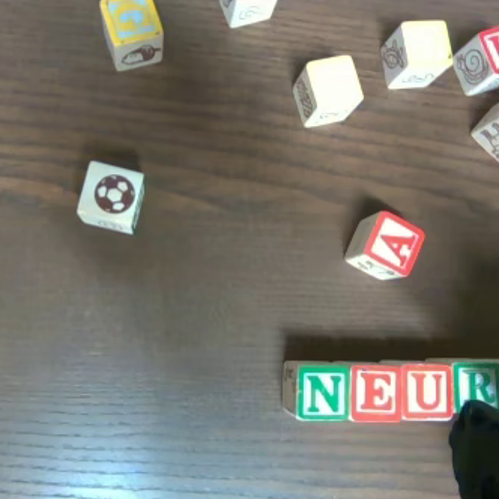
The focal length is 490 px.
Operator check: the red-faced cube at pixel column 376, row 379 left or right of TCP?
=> For the red-faced cube at pixel column 376, row 379, it's right.
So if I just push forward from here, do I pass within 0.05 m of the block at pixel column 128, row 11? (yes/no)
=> no
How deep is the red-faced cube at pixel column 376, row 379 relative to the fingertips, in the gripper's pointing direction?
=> That'd be 141 mm.
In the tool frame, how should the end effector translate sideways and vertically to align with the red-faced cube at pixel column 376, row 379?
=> It's 91 mm right and 106 mm down.
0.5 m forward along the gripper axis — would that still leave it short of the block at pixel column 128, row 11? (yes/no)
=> no
